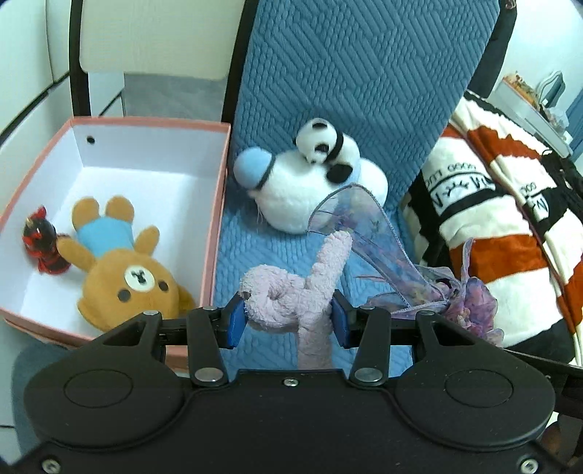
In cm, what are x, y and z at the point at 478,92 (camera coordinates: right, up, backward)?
(120.3, 89.9, -126.9)

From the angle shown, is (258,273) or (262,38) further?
(262,38)

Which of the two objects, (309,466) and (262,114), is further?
(262,114)

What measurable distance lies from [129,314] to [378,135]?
459 mm

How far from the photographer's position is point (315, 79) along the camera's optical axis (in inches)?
14.38

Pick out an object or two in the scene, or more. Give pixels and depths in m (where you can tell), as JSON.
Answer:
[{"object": "pink fuzzy plush", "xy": [288, 295], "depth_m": 0.132}, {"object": "blue quilted backrest", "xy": [364, 73], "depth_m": 0.356}, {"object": "blue quilted seat", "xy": [255, 237], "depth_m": 0.448}, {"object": "brown bear", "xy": [124, 266], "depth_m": 0.265}, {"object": "panda", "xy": [324, 144], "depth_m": 0.366}, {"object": "pink box", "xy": [215, 219]}]

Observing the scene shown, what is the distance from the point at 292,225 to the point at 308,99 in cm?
20.1

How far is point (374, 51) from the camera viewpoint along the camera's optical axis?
328 mm

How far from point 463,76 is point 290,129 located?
323 mm

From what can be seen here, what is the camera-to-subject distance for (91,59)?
0.31 m

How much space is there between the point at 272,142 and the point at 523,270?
48.5 centimetres

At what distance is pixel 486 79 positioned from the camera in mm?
1185

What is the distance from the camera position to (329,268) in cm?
14.3

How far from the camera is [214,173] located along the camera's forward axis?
19.00 inches

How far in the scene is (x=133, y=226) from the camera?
1.300ft

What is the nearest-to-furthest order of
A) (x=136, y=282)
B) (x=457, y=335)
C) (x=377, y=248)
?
(x=457, y=335) → (x=377, y=248) → (x=136, y=282)

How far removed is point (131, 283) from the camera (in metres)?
0.26

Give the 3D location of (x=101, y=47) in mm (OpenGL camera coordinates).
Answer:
(-331, 322, -303)
